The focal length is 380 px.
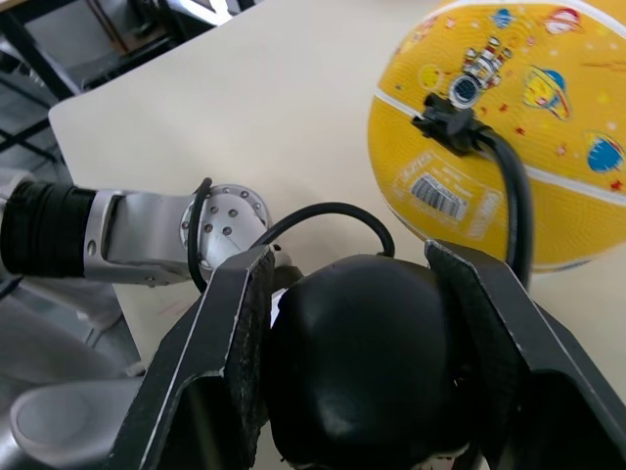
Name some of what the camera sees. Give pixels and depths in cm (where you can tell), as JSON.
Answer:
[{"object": "round black handle", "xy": [362, 367], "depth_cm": 6.8}, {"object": "needle", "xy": [452, 124]}]

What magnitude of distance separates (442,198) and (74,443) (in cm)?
40.6

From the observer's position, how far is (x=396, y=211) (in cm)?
24.1

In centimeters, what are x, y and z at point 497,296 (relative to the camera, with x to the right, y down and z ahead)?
(3.2, 1.1, 6.6)

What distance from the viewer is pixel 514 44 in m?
0.171

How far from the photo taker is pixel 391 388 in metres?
0.066

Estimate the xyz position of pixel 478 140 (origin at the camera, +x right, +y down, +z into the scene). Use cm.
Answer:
(7.0, -3.8, 16.1)

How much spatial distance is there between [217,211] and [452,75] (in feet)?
0.523

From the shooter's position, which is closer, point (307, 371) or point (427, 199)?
point (307, 371)

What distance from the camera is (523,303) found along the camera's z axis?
0.211 ft

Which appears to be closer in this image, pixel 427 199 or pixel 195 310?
pixel 195 310

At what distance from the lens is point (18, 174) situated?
0.240 metres

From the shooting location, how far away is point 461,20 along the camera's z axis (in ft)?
0.625

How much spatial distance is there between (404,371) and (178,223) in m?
0.218

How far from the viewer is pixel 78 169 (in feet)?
1.687

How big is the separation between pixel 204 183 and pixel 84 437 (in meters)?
0.305

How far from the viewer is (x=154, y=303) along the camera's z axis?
1.105ft

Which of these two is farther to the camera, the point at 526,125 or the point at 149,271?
the point at 149,271
